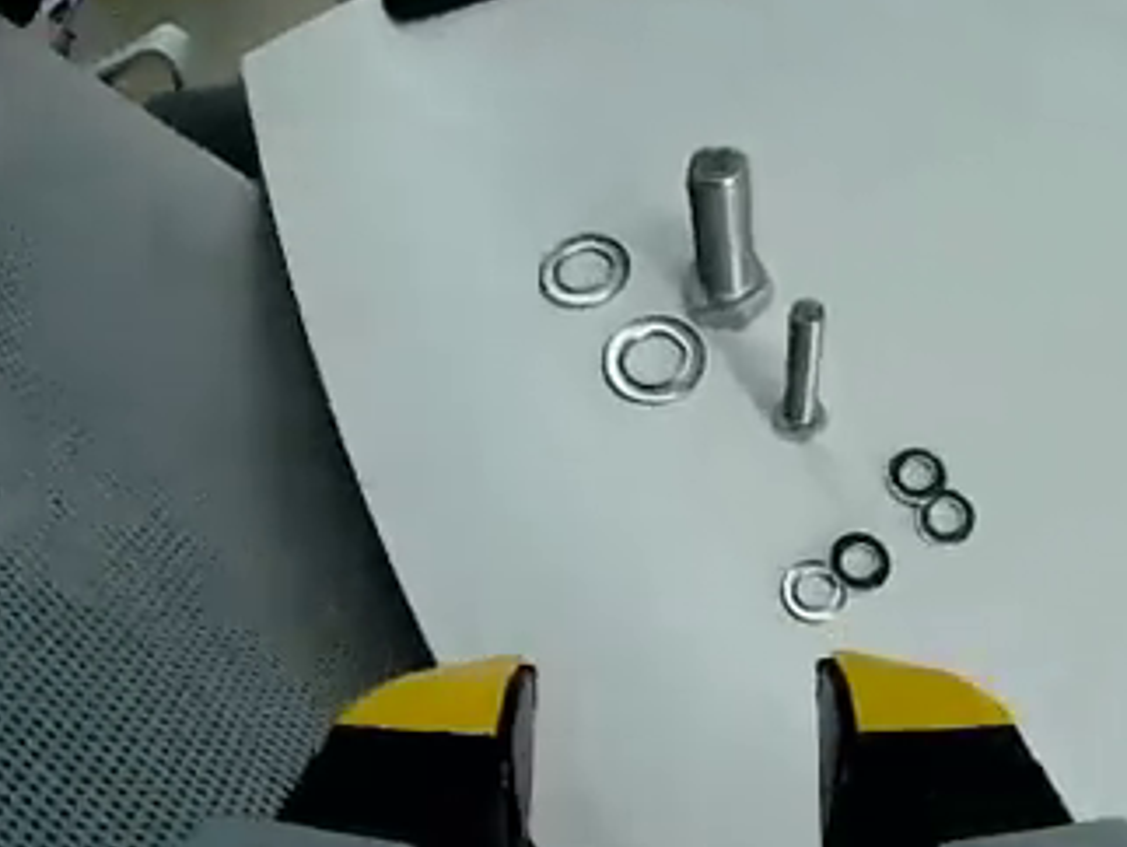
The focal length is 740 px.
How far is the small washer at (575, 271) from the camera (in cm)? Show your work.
True size ≈ 3.6 cm
Endpoints: (540, 271), (628, 271)
Size in the image = 628 - 540 = 88 px
Distance from the camera = focal length * true size / size in the image = 740 * 3.6 / 88 = 30.3 cm
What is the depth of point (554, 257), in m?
0.30
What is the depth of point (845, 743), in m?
0.08
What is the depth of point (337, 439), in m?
0.30
